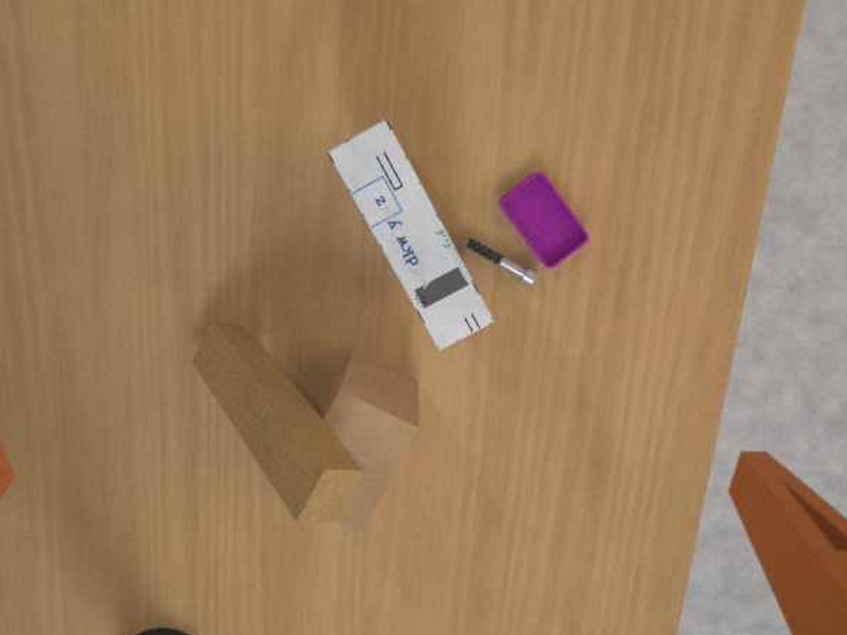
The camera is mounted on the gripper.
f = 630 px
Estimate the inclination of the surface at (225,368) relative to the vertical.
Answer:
40°.
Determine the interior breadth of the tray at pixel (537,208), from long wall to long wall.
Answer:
38 mm.
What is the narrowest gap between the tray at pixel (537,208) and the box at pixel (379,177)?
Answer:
48 mm.
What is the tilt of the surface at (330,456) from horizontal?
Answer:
90°.
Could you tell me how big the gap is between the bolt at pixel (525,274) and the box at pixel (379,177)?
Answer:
6 mm.
